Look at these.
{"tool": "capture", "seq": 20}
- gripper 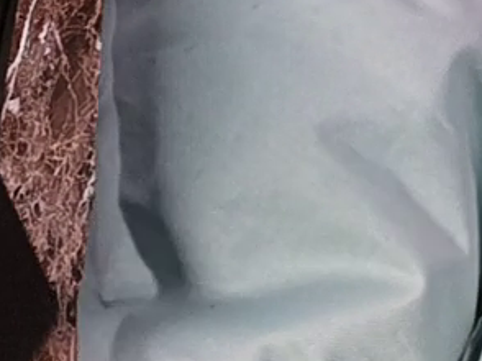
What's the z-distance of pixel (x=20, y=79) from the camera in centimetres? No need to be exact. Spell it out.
twenty-eight centimetres

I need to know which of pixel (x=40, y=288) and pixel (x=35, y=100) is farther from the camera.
pixel (x=35, y=100)

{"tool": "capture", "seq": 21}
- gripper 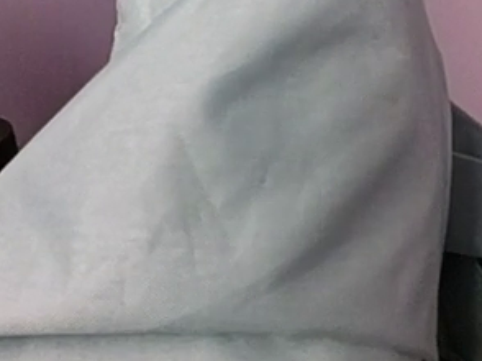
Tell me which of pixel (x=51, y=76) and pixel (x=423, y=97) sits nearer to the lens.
pixel (x=423, y=97)

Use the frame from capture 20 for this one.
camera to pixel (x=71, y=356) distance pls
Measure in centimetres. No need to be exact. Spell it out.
nineteen centimetres

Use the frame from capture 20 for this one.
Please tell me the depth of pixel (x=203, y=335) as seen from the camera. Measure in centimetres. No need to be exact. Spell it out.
six centimetres

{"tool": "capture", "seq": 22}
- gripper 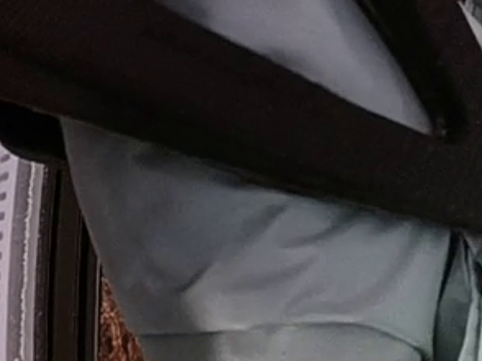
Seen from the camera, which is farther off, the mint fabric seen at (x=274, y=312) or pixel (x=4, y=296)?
pixel (x=4, y=296)

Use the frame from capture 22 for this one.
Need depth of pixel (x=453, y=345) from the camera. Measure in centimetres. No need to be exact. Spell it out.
nine centimetres

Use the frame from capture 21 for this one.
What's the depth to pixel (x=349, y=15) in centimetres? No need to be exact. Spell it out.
seven centimetres

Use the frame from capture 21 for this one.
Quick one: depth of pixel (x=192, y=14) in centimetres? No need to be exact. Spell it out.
seven centimetres

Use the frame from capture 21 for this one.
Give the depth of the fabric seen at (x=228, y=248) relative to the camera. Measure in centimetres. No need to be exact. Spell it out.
six centimetres

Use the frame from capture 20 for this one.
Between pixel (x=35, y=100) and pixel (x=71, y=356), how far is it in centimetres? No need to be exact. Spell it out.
thirteen centimetres

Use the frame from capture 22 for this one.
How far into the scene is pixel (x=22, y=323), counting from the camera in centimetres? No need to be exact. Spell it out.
twenty-five centimetres

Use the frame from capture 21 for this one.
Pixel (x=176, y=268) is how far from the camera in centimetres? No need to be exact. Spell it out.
six centimetres

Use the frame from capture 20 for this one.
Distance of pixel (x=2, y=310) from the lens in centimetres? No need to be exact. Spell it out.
six centimetres

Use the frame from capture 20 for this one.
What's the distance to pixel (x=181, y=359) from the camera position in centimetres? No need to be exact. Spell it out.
six centimetres

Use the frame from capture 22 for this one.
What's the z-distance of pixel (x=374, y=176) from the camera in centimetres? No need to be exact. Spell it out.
seven centimetres

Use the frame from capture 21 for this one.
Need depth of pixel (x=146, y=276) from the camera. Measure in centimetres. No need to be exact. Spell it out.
six centimetres

